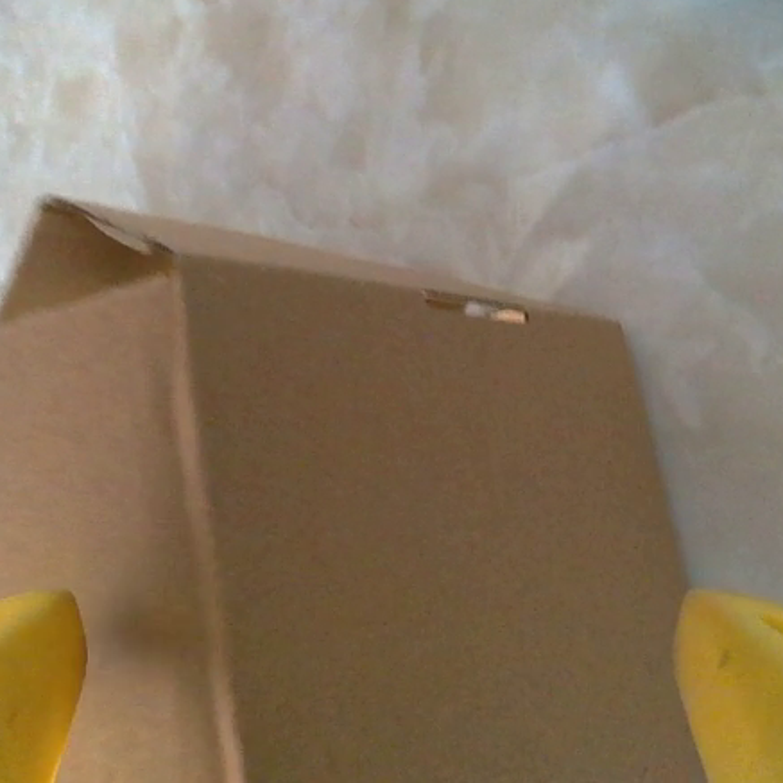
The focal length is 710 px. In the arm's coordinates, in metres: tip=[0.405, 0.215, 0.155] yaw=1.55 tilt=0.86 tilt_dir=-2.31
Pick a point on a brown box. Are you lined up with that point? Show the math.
Brown box: pixel (346, 504)
Spot straight below the gripper: (707, 508)
Gap right in the image ≈ -0.015 m
Gap up in the image ≈ 0.014 m
Image right, in the arm's axes = (cos(yaw), sin(yaw)) = (cos(1.55), sin(1.55)) = (0.021, 1.000)
Image up, in the arm's axes = (-sin(yaw), cos(yaw)) = (-1.000, 0.021)
Move = gap right · image right + gap up · image up = -0.015 · (0.021, 1.000) + 0.014 · (-1.000, 0.021) = (-0.014, -0.015) m
New position = tip + move = (0.405, 0.215) + (-0.014, -0.015) = (0.391, 0.200) m
Distance to move = √((-0.014)² + (-0.015)²) = 0.021 m
Lined up (within 0.02 m)? 0.021 ≥ 0.02, so no
